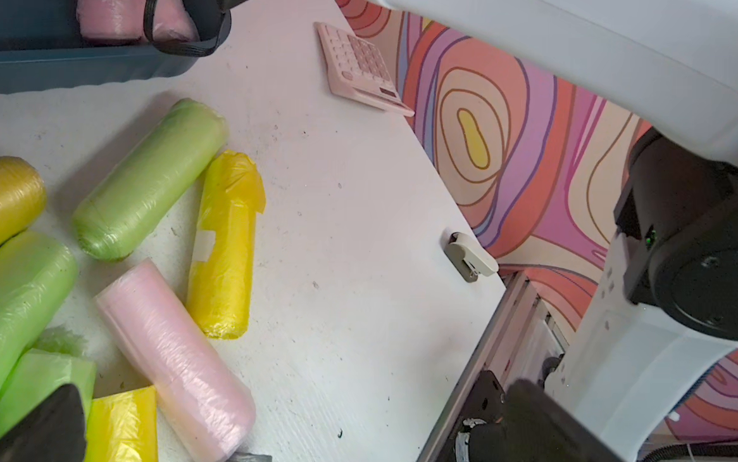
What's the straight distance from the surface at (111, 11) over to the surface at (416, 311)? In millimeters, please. Around 427 millimeters.
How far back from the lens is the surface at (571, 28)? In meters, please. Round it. Around 0.19 meters.
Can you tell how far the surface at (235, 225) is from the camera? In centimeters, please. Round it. Around 33 centimeters.
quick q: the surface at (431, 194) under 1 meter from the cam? Yes.
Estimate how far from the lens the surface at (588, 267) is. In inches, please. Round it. Around 27 inches.
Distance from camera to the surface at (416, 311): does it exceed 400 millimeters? Yes.
